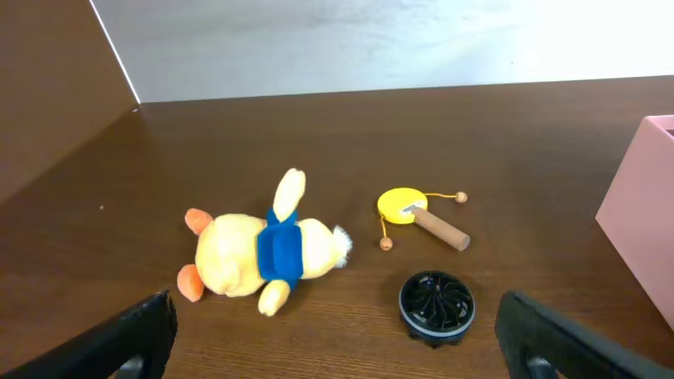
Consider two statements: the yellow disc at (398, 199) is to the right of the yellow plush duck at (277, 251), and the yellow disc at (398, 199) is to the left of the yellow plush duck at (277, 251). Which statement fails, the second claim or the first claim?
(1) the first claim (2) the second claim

2

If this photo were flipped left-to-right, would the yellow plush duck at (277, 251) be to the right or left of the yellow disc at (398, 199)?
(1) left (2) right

2

